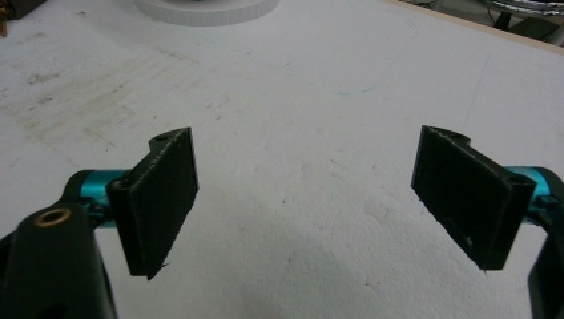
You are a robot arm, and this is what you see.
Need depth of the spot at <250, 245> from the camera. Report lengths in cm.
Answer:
approx. 14.3 cm
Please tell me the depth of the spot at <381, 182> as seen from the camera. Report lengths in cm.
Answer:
approx. 17.1 cm
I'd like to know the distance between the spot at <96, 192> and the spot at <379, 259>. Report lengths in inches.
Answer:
approx. 4.8 in
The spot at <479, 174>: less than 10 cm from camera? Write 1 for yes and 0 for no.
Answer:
1
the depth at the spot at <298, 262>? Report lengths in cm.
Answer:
approx. 13.8 cm
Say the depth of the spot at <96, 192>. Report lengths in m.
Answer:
approx. 0.078 m
